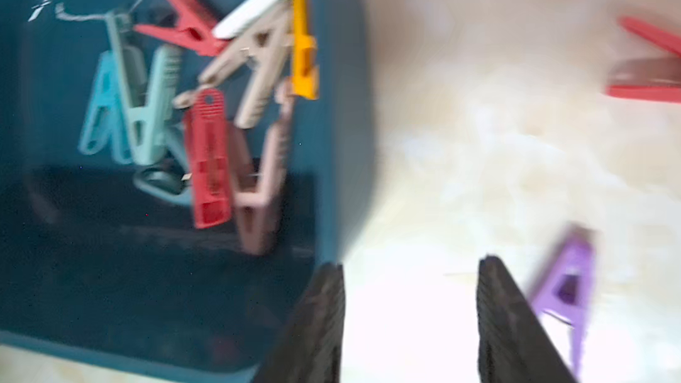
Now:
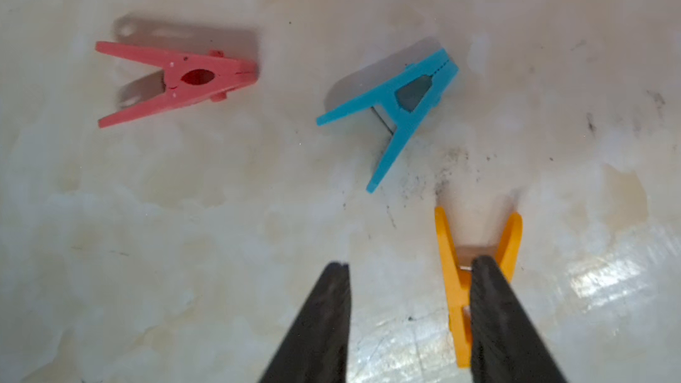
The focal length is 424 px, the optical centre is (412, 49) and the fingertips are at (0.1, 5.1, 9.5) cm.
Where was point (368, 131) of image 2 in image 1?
out of view
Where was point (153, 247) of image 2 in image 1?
[604, 215]
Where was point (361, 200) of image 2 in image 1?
out of view
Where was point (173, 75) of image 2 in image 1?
out of view
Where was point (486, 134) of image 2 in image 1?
out of view
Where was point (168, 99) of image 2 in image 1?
out of view
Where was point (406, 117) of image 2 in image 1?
out of view
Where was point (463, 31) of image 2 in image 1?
out of view
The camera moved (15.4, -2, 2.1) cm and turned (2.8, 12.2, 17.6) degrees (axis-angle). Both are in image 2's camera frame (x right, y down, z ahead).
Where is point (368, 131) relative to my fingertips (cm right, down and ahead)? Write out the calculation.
Same point in image 1: out of view, so can't triangulate
Depth by eye: about 15.3 cm
Right of the camera: about -1.6 cm
Down from the camera: about 2.8 cm
Offset = (right, down, depth) - fingertips = (-1.6, 2.8, 15.3) - (0.1, 5.1, 9.5) = (-1.7, -2.3, 5.8) cm
Would closing now pinch that exact spot? no
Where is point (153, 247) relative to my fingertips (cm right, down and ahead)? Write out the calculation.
Same point in image 1: (604, 215)
Lens distortion: small
With the camera's turn undone = (604, 215) rotated by (-2.8, -12.2, -17.6) degrees = (547, 176)
Parallax in x = 547 - 153 = 394 px
Pixels from centre = 547 - 412 = 135 px
Depth = (focal length * move right - pixels from centre * move ahead) / parallax = (424 * 15.4 - 135 * 2.1) / 394 = (6529.6 - 283.5) / 394 = 6246.1 / 394 = 15.9 cm
Right of the camera: about -9.7 cm
Down from the camera: about 7.0 cm
Offset = (right, down, depth) - fingertips = (-9.7, 7.0, 15.9) - (0.1, 5.1, 9.5) = (-9.8, 1.9, 6.4) cm
Would closing now pinch that exact spot? no
